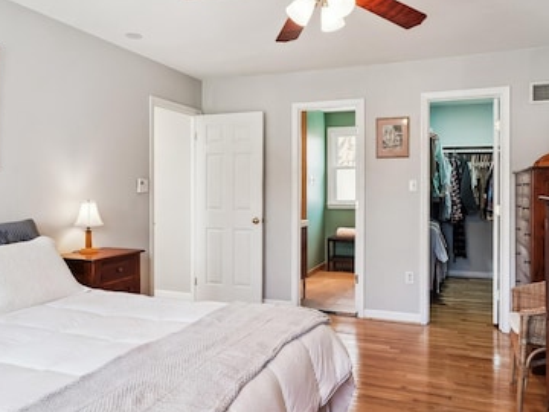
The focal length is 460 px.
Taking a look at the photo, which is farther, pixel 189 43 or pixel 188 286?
pixel 188 286

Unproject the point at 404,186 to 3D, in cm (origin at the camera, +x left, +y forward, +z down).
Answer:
(-126, 440, -19)

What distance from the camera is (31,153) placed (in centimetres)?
314

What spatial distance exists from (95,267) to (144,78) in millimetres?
1926

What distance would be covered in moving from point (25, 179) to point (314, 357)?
2.32 m

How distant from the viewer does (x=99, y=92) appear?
12.2 ft

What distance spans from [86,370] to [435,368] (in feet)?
8.24

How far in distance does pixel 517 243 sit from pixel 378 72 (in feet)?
6.62

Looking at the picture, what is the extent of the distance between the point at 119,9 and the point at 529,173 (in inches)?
128

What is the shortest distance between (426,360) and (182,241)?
9.55 ft

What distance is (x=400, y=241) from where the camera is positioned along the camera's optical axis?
4425 mm

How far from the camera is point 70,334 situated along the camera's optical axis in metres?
1.98

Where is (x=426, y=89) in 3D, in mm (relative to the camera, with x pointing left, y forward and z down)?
(-1437, 4305, -1108)

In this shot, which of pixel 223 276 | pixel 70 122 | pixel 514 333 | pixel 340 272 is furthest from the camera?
pixel 340 272

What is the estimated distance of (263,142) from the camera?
4836 mm

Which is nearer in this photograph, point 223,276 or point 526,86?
point 526,86

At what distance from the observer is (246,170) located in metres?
4.88

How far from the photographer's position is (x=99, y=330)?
2044mm

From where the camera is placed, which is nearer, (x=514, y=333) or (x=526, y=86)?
(x=514, y=333)

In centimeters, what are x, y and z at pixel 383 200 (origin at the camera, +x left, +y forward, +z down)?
(-107, 449, -6)

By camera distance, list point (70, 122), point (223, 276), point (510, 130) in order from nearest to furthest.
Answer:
point (70, 122)
point (510, 130)
point (223, 276)

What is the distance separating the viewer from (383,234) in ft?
14.7

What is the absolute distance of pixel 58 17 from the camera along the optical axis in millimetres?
3267
